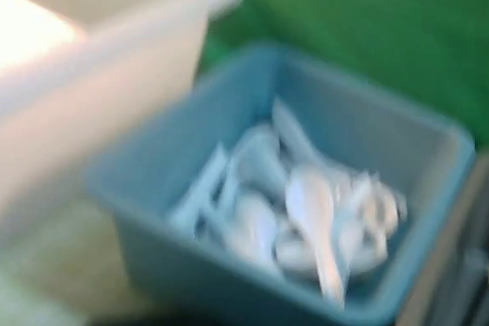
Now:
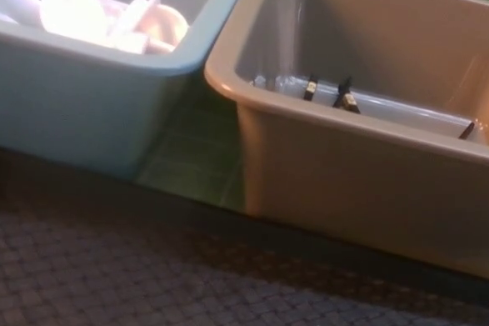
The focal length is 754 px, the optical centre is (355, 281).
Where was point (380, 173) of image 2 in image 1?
out of view
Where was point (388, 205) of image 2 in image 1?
out of view
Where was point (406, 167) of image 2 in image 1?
out of view
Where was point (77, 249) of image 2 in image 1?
out of view
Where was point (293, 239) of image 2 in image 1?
out of view
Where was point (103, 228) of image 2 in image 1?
out of view
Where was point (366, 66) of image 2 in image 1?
out of view
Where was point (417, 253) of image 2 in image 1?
out of view
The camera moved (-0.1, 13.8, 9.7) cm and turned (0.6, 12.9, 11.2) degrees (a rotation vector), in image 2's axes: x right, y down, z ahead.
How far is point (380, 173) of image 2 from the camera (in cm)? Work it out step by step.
In image 1: out of view, so can't triangulate
Depth by eye ≈ 35.9 cm
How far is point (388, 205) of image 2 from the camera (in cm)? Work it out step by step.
In image 1: out of view, so can't triangulate
Depth by eye ≈ 37.5 cm
